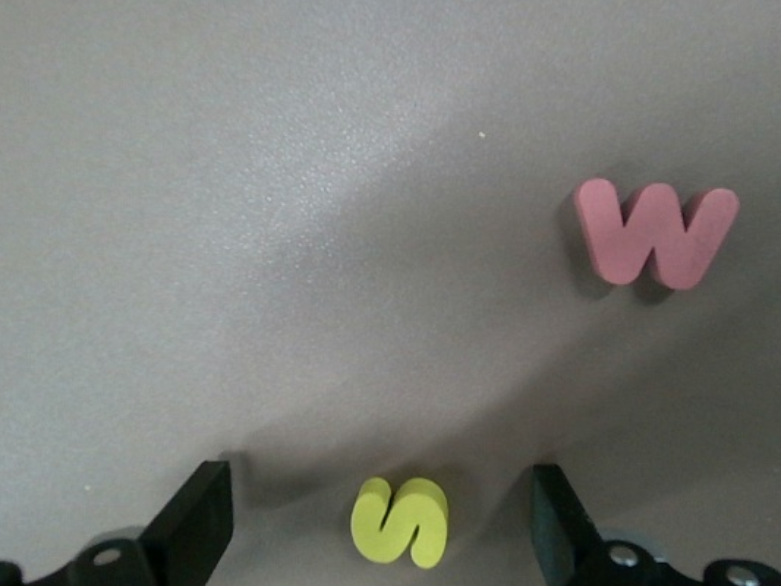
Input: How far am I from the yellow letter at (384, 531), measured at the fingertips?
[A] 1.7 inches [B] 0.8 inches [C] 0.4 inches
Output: B
